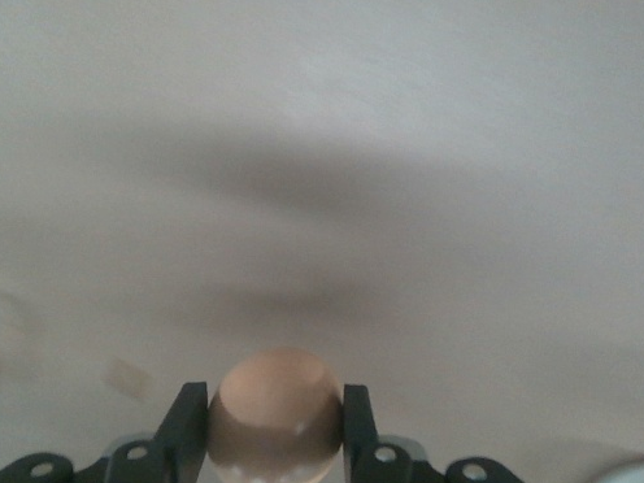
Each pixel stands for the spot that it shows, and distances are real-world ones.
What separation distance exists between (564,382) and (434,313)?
94 millimetres

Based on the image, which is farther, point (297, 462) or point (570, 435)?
point (570, 435)

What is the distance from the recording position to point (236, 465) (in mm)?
142

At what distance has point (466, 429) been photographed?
1.087 feet

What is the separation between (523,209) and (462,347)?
93mm

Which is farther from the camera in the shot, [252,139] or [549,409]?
[549,409]

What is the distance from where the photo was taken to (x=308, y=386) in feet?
0.495

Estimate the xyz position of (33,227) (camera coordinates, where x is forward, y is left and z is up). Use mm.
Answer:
(319, 187, 9)

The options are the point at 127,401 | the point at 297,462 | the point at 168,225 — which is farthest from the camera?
the point at 127,401

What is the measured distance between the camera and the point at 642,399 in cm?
32.0

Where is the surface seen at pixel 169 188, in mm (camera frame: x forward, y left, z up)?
(308, 94, 33)

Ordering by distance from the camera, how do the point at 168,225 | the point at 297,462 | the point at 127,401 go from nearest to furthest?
the point at 297,462, the point at 168,225, the point at 127,401

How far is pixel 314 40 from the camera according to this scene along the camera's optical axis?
0.285m

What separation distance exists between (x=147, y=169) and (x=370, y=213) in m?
0.140

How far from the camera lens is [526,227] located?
0.301m

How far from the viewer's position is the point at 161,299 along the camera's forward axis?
1.064 feet

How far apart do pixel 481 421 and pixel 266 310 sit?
0.157 m

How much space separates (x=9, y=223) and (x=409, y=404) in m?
0.285

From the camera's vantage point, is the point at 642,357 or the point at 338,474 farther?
the point at 338,474

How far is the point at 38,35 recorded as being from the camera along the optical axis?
29.3 cm

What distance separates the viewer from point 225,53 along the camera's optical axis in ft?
0.947

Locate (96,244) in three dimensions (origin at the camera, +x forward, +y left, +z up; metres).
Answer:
(0.319, 0.145, -0.002)

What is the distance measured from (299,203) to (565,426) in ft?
0.733
